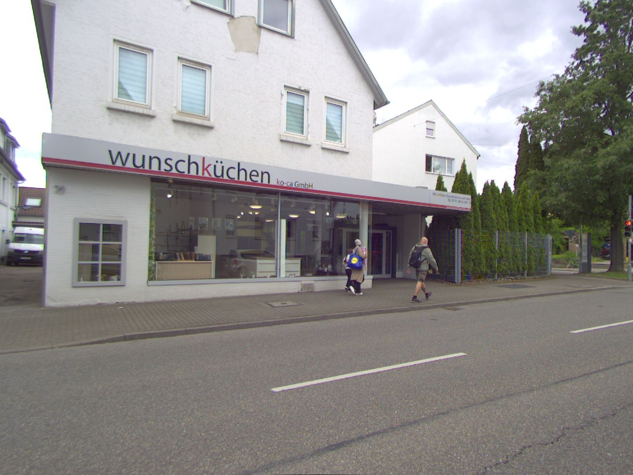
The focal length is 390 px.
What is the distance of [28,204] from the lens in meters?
32.0

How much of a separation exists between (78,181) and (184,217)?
4.94m

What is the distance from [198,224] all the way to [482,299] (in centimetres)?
938

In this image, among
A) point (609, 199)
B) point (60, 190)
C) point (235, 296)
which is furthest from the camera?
point (609, 199)

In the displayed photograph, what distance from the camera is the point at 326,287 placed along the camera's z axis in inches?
479

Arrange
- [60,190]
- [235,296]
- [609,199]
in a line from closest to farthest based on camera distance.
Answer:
[60,190]
[235,296]
[609,199]

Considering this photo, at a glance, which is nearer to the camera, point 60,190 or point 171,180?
point 60,190

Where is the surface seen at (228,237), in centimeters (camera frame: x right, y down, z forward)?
(-360, 0, 1593)

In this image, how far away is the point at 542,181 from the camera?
25.9m

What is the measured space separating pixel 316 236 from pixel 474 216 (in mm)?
6707

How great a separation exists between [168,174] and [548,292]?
1272 centimetres

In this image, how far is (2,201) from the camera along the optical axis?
1038 inches

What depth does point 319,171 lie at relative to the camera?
11717mm

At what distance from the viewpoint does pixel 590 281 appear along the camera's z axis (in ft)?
54.1

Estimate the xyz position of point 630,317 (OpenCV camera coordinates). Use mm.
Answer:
(6885, 1692, 8467)

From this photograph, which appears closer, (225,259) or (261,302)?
(261,302)

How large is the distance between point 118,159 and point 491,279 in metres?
14.3

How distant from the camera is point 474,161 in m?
34.1

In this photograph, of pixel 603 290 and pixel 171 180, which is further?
pixel 603 290

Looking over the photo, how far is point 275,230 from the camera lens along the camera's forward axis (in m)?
11.5

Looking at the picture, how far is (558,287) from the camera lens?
14128 millimetres

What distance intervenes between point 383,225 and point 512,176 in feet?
47.3

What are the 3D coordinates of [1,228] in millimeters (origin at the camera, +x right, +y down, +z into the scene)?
(-21539, -549, 26882)
